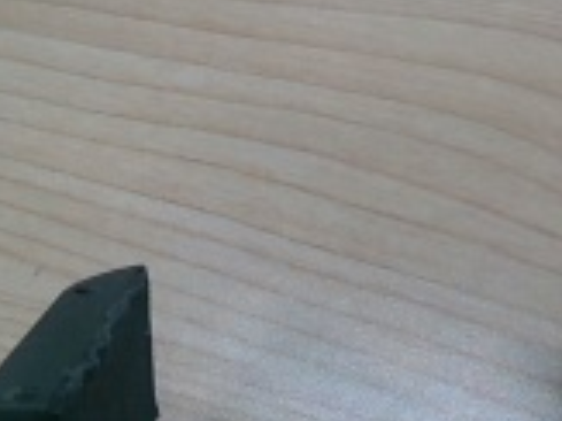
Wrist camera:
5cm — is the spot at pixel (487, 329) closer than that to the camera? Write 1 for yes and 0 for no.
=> 0
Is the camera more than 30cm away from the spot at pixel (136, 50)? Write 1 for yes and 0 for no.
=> 0
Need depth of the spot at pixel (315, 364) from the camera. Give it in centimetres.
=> 11.8cm.
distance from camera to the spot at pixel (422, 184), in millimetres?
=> 135mm.
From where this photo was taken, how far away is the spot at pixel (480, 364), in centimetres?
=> 11.3cm.
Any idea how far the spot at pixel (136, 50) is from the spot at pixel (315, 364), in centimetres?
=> 8.8cm.
